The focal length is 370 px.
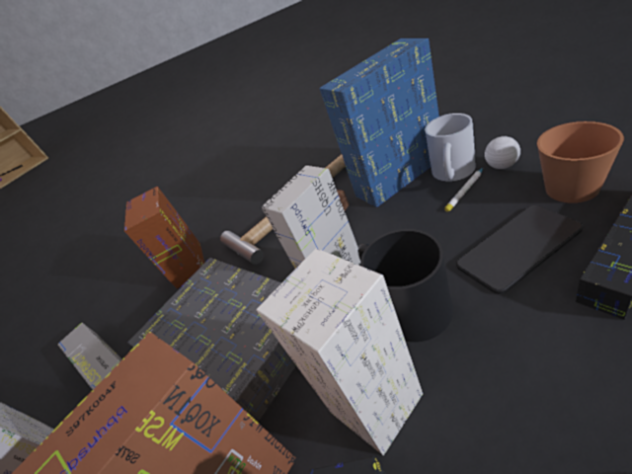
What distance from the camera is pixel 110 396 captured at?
0.26 meters

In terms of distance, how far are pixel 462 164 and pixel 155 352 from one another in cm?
52.7

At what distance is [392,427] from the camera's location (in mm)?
351

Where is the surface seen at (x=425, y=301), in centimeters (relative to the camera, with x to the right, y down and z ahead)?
(11.4, 6.8, 38.3)

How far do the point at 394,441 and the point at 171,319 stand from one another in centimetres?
33.6

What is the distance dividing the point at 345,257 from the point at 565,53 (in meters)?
0.73

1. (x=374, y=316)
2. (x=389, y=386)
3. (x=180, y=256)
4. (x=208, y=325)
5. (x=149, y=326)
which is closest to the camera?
(x=374, y=316)

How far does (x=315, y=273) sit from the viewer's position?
28.9 centimetres

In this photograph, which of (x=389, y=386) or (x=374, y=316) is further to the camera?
(x=389, y=386)

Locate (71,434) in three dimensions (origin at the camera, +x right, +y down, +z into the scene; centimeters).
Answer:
(-16.5, 13.3, 24.7)

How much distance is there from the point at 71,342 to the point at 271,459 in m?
0.43

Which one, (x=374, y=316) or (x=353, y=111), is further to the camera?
(x=353, y=111)

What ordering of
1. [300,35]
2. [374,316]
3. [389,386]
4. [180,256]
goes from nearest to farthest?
[374,316] → [389,386] → [180,256] → [300,35]

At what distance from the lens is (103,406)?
0.839 ft

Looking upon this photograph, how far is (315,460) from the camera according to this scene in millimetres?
372

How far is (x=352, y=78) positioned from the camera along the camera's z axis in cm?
53.5

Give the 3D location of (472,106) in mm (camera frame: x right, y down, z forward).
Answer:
(334, -279, 779)

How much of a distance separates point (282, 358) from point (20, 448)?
24.5 centimetres

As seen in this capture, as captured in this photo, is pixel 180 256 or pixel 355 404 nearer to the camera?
pixel 355 404

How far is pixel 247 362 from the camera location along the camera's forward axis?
1.377 feet

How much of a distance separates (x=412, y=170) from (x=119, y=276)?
621mm

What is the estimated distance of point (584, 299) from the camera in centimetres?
38.9

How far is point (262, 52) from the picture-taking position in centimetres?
187.8
